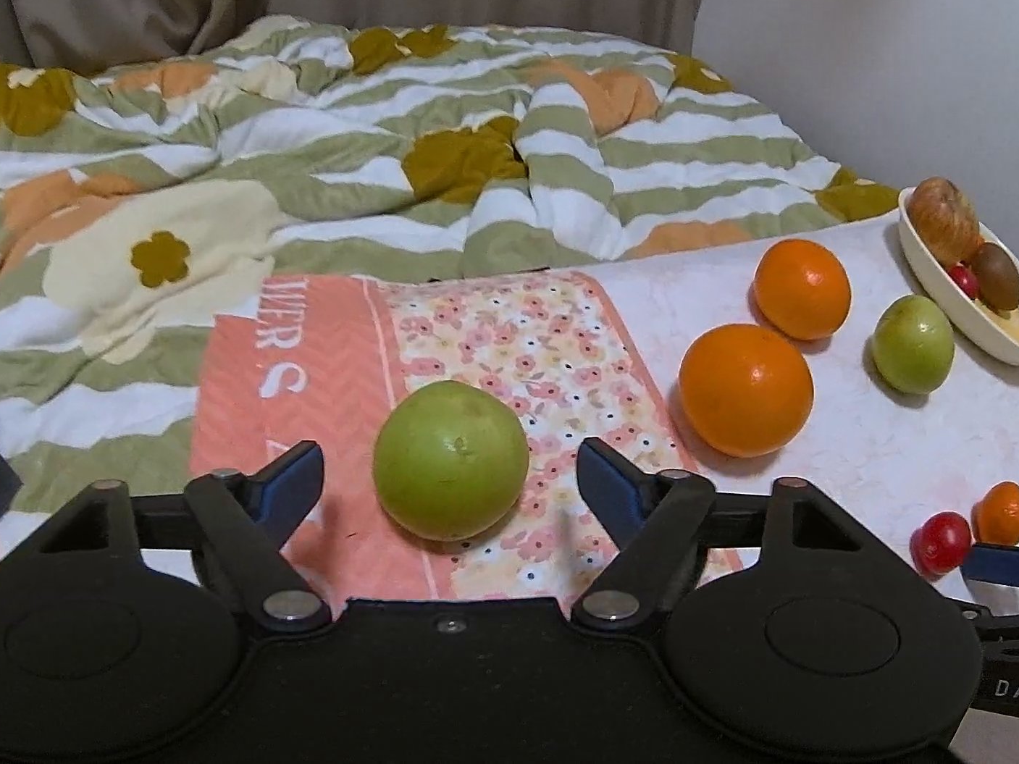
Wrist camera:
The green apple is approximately 5.1 cm in width.
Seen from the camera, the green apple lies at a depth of 16.0 cm.
